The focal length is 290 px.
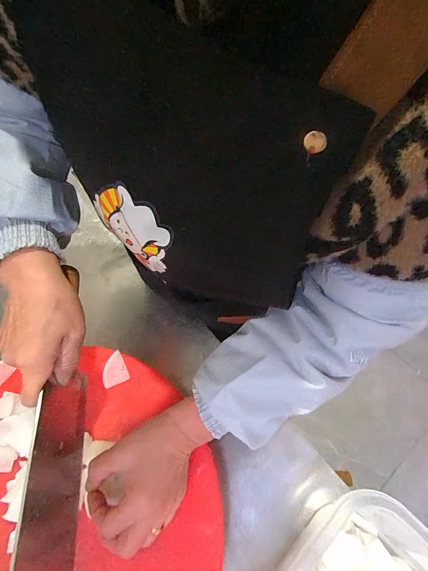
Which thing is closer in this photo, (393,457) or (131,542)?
(131,542)

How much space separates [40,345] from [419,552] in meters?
0.395

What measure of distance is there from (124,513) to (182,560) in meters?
0.096

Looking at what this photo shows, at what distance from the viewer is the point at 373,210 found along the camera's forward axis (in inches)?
6.24

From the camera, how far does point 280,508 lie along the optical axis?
0.350 metres

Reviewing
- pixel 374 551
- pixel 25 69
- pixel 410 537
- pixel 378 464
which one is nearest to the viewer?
pixel 25 69

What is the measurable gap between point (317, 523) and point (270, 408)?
0.621 feet

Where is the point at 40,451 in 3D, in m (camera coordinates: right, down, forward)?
(-0.142, 0.135, 0.237)

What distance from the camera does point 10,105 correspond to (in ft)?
0.909

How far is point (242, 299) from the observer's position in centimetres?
36.8

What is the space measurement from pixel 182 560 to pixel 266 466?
13.3cm

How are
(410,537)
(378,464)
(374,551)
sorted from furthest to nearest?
(378,464)
(374,551)
(410,537)

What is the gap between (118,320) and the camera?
1.563 feet

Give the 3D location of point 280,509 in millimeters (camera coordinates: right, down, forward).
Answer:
(80, 269, 349)

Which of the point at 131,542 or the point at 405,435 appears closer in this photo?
the point at 131,542

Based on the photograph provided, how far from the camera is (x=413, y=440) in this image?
3.436 ft

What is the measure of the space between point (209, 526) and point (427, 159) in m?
0.372

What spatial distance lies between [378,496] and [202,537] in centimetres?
18.0

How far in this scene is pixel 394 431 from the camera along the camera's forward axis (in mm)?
1066

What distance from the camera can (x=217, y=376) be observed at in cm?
28.4

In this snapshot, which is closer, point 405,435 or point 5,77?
point 5,77

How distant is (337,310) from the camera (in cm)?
25.7

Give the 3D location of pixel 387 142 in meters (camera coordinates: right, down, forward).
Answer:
(0.091, -0.075, 0.153)
